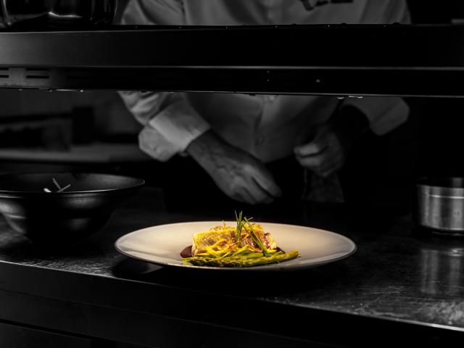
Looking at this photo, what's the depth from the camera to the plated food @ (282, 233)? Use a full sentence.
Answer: The depth of the plated food @ (282, 233) is 1301 millimetres.
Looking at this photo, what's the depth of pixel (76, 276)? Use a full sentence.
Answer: The depth of pixel (76, 276) is 1179 millimetres.
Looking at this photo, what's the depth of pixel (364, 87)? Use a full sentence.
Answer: The depth of pixel (364, 87) is 1083 millimetres.
